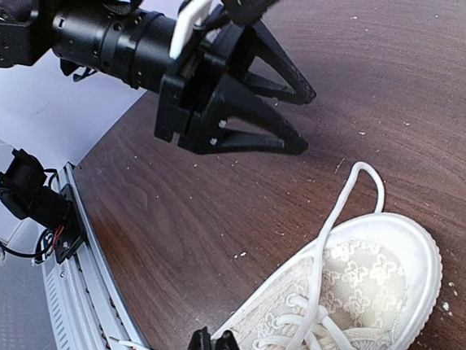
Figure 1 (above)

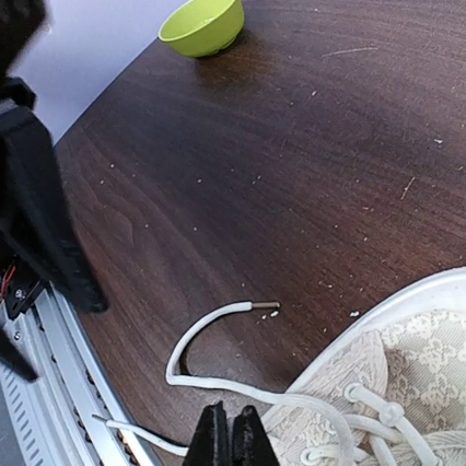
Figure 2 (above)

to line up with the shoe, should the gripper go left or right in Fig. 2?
Right
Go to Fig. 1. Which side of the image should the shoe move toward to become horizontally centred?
Left
